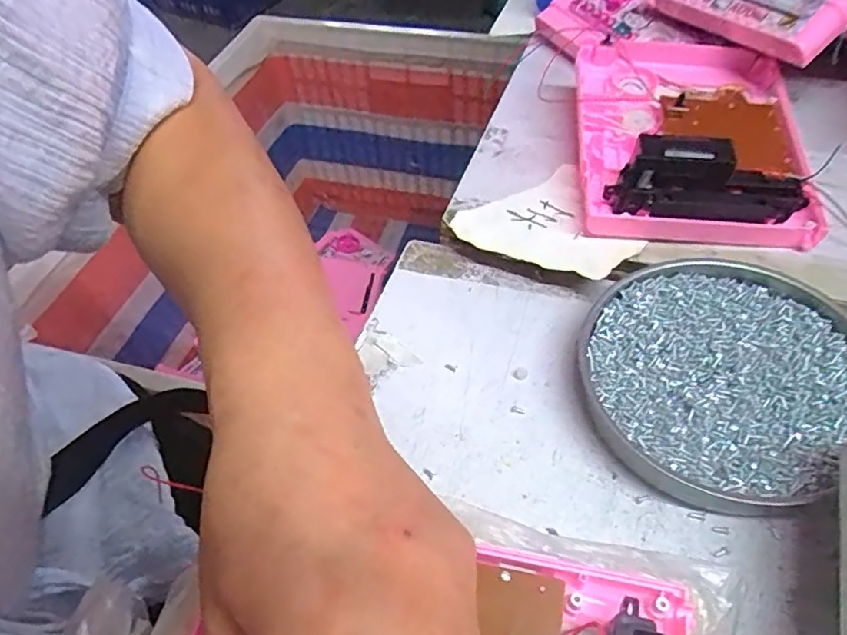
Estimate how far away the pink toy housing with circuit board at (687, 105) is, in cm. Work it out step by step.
Opposite edges: (577, 163), (808, 163)
Real size ≈ 14.2 cm
Size in pixels = 808 - 577 = 231 px
Focal length ≈ 590 px
Depth = focal length · real size / size in pixels = 590 · 14.2 / 231 = 36.3 cm
